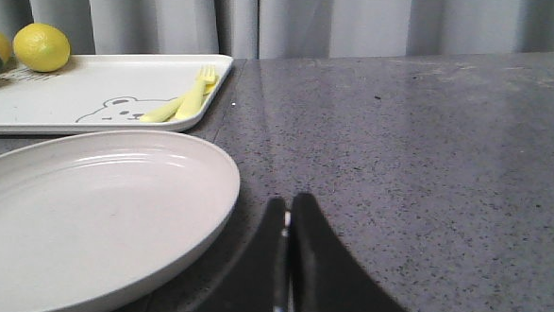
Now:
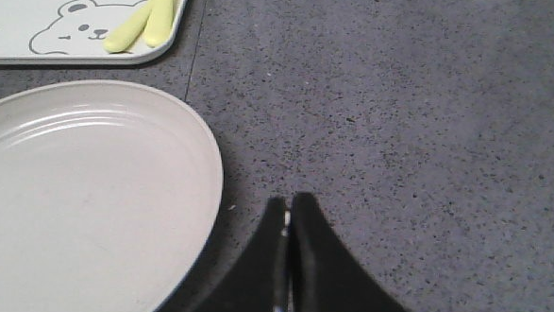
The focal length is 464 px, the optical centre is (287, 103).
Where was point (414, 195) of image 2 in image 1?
[418, 217]
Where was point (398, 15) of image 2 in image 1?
[398, 107]
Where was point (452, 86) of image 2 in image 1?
[449, 148]
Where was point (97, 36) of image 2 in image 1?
[135, 117]
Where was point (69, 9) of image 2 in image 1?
[113, 103]
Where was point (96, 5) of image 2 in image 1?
[136, 100]
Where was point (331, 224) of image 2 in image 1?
[340, 235]
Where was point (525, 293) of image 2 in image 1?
[531, 284]
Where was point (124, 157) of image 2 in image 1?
[150, 189]
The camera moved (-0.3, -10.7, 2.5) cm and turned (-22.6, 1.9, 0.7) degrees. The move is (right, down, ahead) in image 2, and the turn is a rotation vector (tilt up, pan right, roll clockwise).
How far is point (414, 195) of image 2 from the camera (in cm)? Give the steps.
In image 1: (418, 217)
Lens distortion: small
Corrected for the turn = (418, 217) rotated by (22.6, -1.9, -0.7) degrees = (400, 30)
Shift in y = 30 - 195 = -165 px
Pixels from centre = 30 - 103 = -73 px
Depth = (focal length * move down - pixels from centre * move ahead) / shift = (464 * (-10.7) - (-73) * 2.5) / (-165) = (-4964.8 - (-182.5)) / (-165) = -4782.3 / (-165) = 29.0 cm
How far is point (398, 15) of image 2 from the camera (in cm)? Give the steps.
In image 1: (398, 107)
Lens distortion: small
Corrected for the turn = (398, 107) rotated by (22.6, -1.9, -0.7) degrees = (389, -86)
Shift in y = -86 - 15 = -101 px
Pixels from centre = -86 - 103 = -189 px
Depth = (focal length * move down - pixels from centre * move ahead) / shift = (464 * (-10.7) - (-189) * 2.5) / (-101) = (-4964.8 - (-472.5)) / (-101) = -4492.3 / (-101) = 44.5 cm
